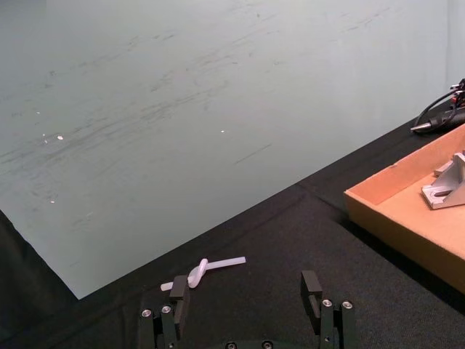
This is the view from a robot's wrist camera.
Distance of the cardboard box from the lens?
12.7 in, roughly.
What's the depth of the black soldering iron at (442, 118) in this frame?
16.1 in or so.
